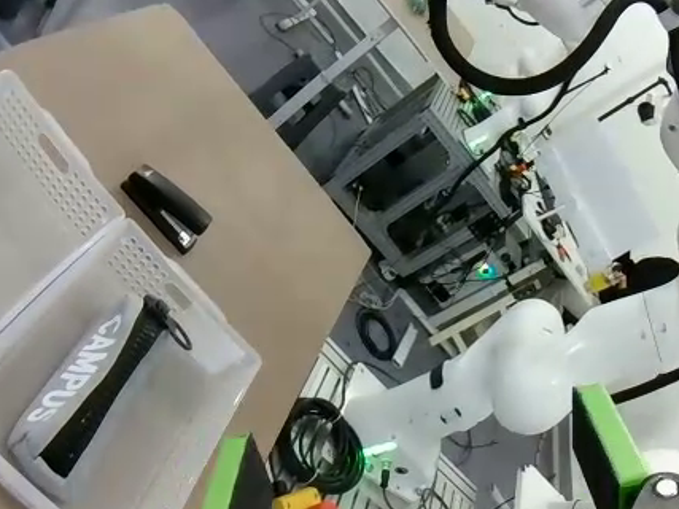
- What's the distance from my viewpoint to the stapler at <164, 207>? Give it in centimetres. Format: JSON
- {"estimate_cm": 68.4}
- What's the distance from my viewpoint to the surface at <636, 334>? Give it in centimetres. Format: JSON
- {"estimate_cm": 67.5}
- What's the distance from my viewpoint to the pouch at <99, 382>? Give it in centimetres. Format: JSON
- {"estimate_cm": 43.9}
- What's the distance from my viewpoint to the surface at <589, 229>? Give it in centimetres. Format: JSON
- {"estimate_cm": 250.6}
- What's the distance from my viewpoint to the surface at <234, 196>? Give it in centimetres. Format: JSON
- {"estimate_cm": 84.8}
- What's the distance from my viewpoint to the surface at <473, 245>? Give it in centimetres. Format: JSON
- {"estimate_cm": 272.9}
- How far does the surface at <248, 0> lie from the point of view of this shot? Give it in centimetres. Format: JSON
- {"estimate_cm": 310.1}
